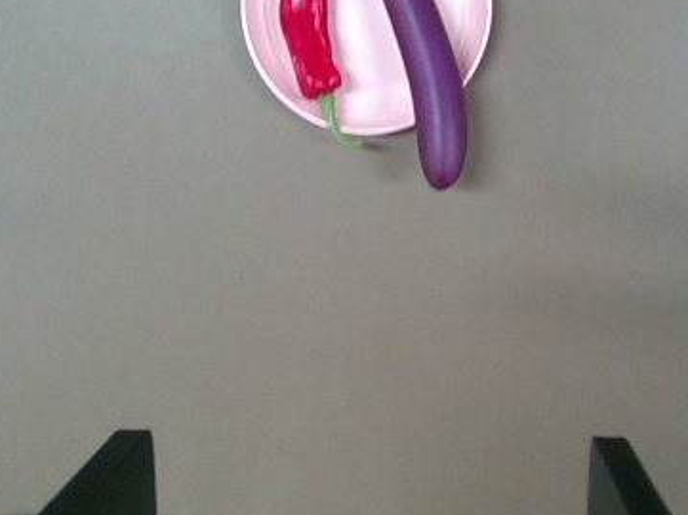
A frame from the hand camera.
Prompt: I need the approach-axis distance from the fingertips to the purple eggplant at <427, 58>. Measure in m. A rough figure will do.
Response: approximately 0.39 m

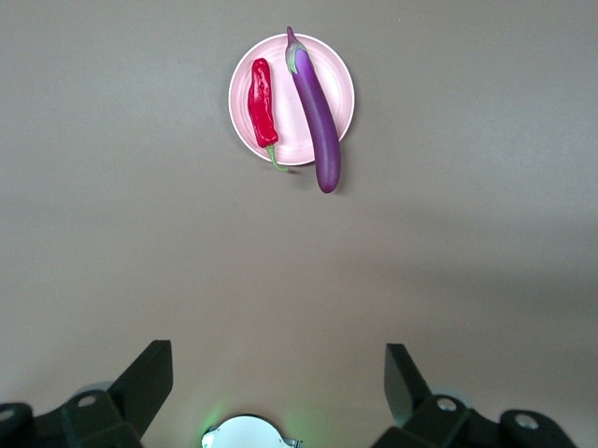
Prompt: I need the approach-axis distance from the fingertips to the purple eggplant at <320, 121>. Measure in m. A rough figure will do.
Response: approximately 0.38 m

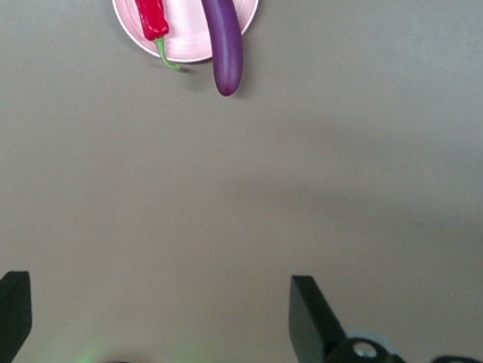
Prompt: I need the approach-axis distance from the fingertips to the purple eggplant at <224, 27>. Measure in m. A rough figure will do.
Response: approximately 0.40 m

